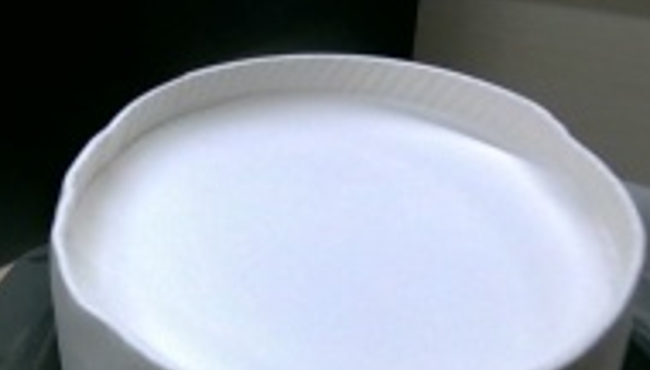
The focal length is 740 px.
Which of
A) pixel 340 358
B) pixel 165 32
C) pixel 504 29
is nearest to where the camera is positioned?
pixel 340 358

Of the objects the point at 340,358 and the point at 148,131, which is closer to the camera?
the point at 340,358

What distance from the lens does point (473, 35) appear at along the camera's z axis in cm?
181.6

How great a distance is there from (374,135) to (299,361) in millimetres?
37

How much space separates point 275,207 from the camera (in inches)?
3.15

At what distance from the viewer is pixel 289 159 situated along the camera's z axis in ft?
0.285

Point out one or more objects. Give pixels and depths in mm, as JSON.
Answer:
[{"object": "cup", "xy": [343, 347], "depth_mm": 65}]

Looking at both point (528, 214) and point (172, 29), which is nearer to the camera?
point (528, 214)

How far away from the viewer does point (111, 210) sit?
7.7 centimetres

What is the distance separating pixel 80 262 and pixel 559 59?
173.6 cm

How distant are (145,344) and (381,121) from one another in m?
0.047

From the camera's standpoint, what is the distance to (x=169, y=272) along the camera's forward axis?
7.1 cm

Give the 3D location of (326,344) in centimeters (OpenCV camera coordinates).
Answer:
(0.0, 1.4, 6.5)

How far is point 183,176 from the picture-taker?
0.272 ft

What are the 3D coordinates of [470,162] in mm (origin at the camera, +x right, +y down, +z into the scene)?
(17, -2, 89)

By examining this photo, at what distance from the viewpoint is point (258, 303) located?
69 mm

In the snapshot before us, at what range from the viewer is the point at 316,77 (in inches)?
3.81
